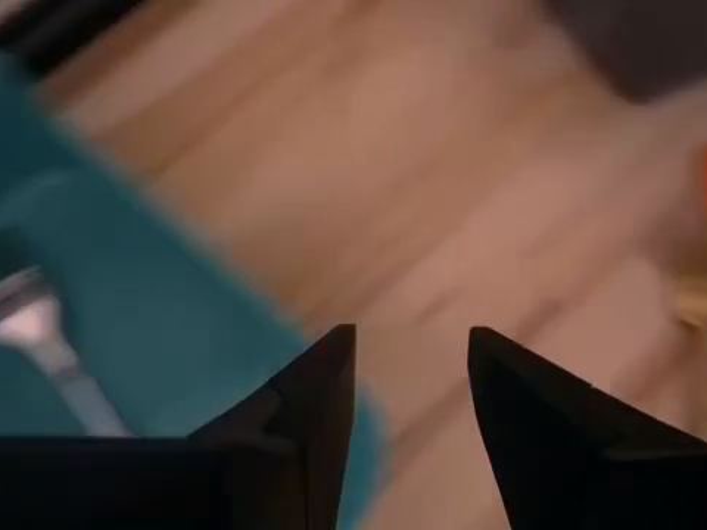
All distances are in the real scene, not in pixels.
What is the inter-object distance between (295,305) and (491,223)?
0.105 m

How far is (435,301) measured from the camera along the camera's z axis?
232mm

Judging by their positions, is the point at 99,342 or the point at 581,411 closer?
the point at 581,411

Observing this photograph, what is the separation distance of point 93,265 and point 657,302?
0.278 m

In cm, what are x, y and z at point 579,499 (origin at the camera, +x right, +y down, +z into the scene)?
(2.9, 3.1, 6.0)

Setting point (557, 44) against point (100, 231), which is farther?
point (557, 44)

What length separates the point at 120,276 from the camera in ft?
0.721

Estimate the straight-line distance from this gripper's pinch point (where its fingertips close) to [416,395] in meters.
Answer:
0.128

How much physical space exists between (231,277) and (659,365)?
0.725 ft

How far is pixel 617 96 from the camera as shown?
24.6cm

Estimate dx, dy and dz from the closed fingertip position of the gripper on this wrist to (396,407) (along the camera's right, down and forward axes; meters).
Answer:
(0.005, 0.048, 0.119)

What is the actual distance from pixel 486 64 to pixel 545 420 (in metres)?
0.219

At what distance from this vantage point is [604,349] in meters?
0.237

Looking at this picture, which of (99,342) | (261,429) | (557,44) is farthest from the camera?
(557,44)

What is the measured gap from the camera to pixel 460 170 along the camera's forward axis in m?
0.238

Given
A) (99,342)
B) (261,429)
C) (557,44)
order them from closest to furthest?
(261,429), (99,342), (557,44)

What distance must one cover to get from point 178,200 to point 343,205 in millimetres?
77

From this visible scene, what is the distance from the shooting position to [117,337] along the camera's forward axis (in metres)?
0.218

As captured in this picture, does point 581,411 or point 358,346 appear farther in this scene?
point 358,346

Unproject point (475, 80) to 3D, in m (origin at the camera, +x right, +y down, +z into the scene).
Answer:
(0.062, -0.094, 0.241)

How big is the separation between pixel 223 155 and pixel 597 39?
7.99 inches

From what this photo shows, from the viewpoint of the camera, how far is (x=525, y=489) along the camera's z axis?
2.99 inches

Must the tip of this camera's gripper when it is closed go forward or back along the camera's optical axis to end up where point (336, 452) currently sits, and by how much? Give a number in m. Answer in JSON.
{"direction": "back", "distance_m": 0.029}

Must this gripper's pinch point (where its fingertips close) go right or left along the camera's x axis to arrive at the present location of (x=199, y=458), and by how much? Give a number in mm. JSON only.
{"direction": "left", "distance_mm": 27}

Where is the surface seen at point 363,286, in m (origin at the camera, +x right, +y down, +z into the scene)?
(0.005, 0.010, 0.230)

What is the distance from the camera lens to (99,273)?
0.219 meters

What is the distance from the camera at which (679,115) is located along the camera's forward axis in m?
0.248
